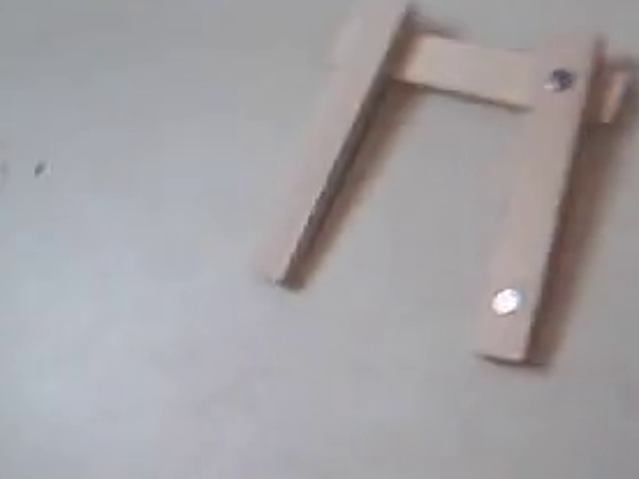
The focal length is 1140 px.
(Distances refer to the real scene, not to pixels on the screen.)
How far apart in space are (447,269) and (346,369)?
0.156 feet

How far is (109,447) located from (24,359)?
5.9 centimetres

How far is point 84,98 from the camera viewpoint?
0.487 meters

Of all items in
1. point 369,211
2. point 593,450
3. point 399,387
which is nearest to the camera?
point 593,450

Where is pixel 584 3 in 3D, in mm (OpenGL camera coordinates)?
(92, 82, -394)

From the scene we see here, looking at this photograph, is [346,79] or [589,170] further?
[346,79]

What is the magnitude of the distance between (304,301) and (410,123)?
7.3 cm

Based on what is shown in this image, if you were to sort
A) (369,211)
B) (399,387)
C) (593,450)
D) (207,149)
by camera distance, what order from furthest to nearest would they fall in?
(207,149)
(369,211)
(399,387)
(593,450)

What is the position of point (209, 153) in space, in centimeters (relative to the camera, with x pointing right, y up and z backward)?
(-4.1, 3.2, -44.4)

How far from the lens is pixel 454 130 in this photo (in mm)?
391

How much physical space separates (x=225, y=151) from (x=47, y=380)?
0.107 meters

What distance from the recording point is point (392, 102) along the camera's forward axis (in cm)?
41.1

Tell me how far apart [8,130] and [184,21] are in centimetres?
8.7

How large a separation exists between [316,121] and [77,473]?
0.150 metres

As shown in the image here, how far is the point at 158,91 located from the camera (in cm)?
47.1

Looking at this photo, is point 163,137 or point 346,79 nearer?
point 346,79

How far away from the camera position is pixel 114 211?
45.4cm

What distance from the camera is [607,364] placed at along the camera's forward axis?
33.5 cm

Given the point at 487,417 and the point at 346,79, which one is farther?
the point at 346,79

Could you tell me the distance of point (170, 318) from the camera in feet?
1.379

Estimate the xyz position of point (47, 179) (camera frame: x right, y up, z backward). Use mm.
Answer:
(-107, 24, -477)

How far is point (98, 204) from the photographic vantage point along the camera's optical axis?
45.9 cm

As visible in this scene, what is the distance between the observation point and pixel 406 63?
413 mm
